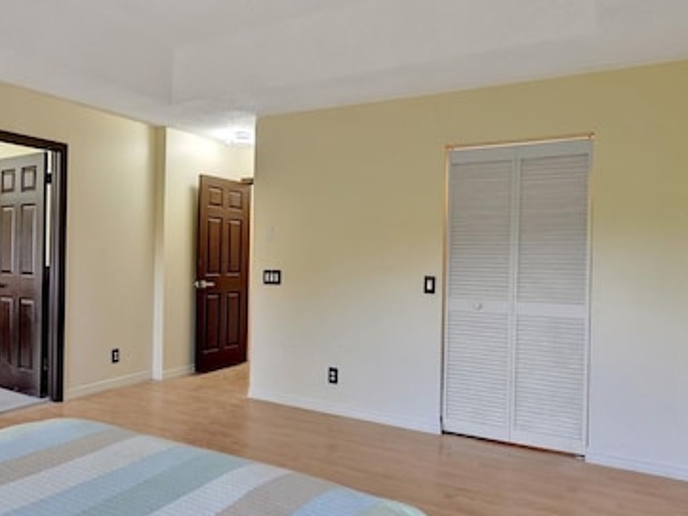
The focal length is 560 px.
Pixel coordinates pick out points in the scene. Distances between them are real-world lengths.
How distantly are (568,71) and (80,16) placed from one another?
10.1ft

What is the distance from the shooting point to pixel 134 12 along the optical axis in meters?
3.30

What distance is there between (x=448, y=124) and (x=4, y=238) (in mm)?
3826

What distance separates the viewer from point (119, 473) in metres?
1.58

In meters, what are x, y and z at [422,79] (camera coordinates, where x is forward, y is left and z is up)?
(3.77, -0.49, 1.18)

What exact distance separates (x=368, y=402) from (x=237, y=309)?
2290 mm

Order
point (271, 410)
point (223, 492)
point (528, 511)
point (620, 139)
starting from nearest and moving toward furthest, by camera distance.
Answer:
point (223, 492), point (528, 511), point (620, 139), point (271, 410)

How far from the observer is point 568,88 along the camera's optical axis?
12.4 ft

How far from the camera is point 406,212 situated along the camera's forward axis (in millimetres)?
4243

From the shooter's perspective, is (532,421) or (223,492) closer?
(223,492)

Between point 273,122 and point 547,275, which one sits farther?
point 273,122

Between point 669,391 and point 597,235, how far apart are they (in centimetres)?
99

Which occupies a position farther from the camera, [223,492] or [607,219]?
[607,219]

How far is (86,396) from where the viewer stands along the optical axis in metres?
4.44

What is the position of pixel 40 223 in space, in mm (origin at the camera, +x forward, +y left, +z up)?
(4284, 2500, 283)

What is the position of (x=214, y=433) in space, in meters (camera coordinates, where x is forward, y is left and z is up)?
(3.78, 0.91, -1.21)

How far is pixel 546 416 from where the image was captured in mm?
3861

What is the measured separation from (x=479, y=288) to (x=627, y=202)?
1.03m

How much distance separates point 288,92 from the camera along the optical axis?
399 centimetres

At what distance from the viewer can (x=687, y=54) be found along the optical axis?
11.3 ft

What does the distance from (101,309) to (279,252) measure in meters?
1.65

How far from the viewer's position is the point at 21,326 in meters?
4.42

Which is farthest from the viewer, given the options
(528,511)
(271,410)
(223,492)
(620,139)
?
(271,410)
